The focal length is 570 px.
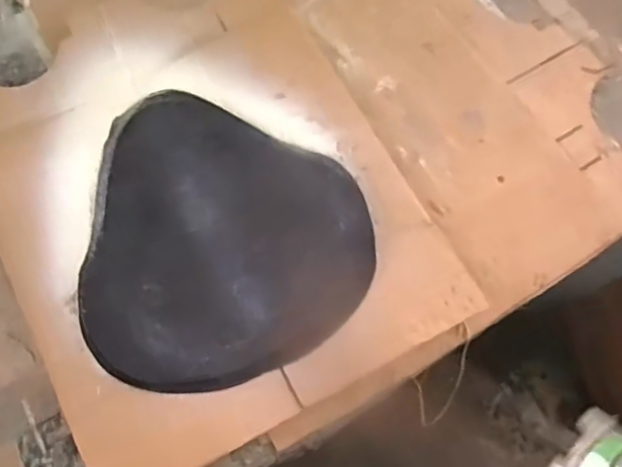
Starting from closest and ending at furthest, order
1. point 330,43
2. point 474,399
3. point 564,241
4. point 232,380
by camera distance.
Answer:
point 232,380 < point 564,241 < point 330,43 < point 474,399

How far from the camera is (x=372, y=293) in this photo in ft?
2.16

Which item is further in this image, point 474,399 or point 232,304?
point 474,399

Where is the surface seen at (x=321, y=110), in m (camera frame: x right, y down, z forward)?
(0.013, -0.157, 0.730)

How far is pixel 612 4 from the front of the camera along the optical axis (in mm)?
829

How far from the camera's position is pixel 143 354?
2.075 feet

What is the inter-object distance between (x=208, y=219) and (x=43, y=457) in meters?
0.33

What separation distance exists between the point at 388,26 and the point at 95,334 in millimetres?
553

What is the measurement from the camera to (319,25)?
77.9 cm

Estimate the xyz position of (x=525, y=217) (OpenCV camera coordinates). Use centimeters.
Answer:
(26.2, -1.9, 70.9)

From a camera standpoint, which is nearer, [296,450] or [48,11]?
[296,450]

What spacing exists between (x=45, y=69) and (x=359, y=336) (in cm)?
56.6

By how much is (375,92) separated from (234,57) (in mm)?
197

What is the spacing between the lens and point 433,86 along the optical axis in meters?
0.76

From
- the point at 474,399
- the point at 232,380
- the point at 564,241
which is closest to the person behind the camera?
the point at 232,380

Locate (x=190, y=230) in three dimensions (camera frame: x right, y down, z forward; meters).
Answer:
(-0.147, -0.003, 0.684)

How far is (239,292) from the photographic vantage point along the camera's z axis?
2.166 ft

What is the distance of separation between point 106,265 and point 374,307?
32.0cm

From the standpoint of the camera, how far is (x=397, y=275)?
2.180 feet

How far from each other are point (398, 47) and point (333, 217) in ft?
0.89

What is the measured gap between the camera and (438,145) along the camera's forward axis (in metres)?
0.73

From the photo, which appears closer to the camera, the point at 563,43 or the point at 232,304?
the point at 232,304

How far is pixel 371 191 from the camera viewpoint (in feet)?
2.27
